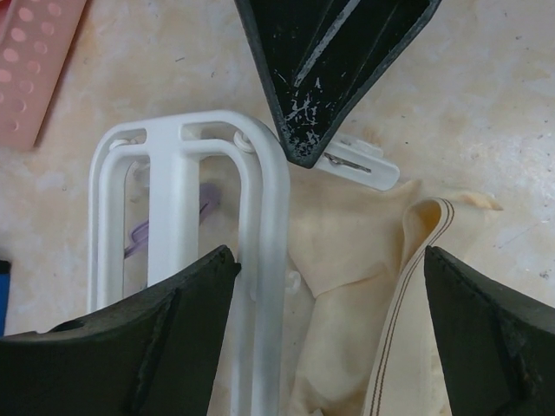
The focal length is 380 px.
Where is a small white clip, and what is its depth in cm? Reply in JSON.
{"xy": [352, 159], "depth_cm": 16.7}
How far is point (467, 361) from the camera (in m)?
0.102
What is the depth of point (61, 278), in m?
0.266
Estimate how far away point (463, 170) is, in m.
0.217
